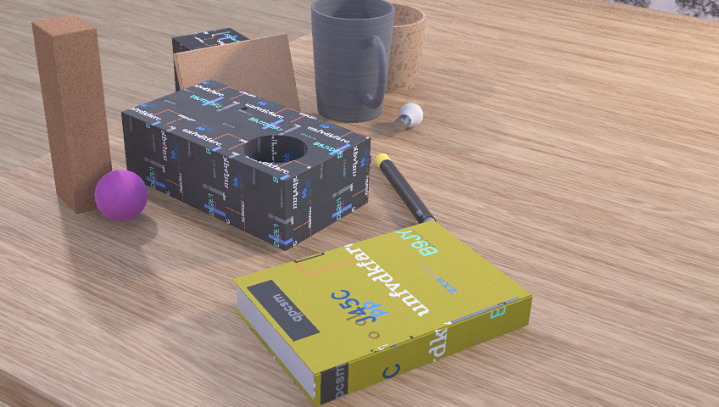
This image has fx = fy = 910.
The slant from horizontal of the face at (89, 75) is 90 deg.
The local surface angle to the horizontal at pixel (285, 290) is 0 deg.
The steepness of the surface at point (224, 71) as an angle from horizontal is 70 deg.
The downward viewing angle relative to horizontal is 29 deg.
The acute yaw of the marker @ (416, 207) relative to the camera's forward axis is 18 deg.
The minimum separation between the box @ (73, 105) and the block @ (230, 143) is 0.031 metres.
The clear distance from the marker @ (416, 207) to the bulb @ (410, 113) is 0.066 metres.
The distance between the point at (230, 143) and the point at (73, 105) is 0.128 metres.
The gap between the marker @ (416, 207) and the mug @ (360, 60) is 0.073 metres.
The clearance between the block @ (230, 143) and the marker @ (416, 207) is 0.028 metres.
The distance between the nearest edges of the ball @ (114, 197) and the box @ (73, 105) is 0.006 metres.
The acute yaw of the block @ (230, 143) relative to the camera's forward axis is 53 deg.
